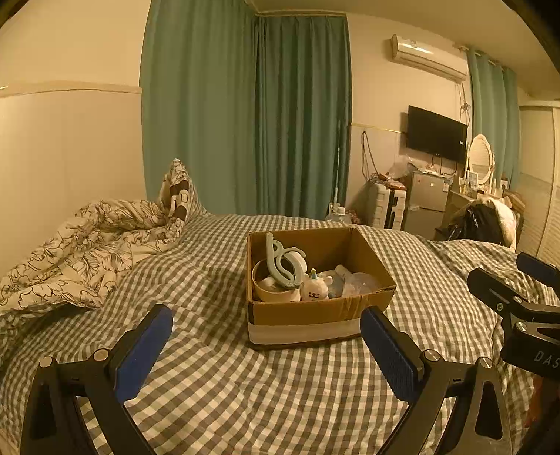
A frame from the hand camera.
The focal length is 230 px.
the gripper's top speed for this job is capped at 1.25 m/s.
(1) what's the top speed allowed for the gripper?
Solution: it's capped at 1.25 m/s.
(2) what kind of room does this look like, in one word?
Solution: bedroom
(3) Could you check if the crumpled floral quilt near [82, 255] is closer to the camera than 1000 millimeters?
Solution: yes
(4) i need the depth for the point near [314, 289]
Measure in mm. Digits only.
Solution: 374
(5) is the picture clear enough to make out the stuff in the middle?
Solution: yes, it's fairly sharp and evenly lit.
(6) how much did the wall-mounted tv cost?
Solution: can't tell from a photo
